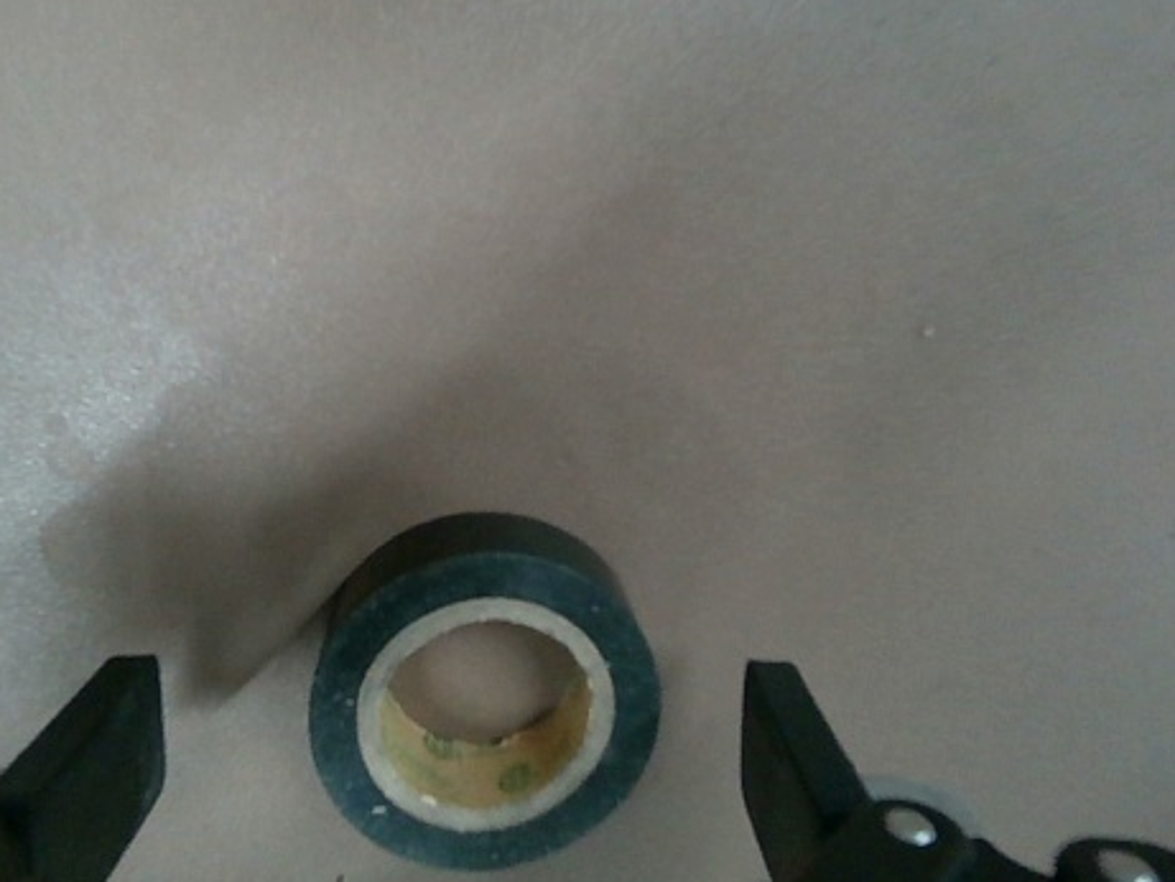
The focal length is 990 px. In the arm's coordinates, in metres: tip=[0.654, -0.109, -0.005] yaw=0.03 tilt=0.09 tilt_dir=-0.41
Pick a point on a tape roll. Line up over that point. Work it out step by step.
Tape roll: at (485, 692)
Where the gripper would land: (453, 726)
Error right in the picture: about 0.005 m
Error up in the picture: about 0.007 m
Picture right, in the arm's axes = (cos(yaw), sin(yaw)) = (cos(0.03), sin(0.03)) = (1.000, 0.030)
Picture up, in the arm's axes = (-sin(yaw), cos(yaw)) = (-0.030, 1.000)
Move = error right * picture right + error up * picture up = 0.005 * (1.000, 0.030) + 0.007 * (-0.030, 1.000) = (0.005, 0.007) m
Target = tip + move = (0.654, -0.109) + (0.005, 0.007) = (0.659, -0.102) m
Distance to move = sqrt(0.005^2 + 0.007^2) = 0.009 m
Lined up before the move (within 0.02 m)? 0.009 < 0.02, so yes
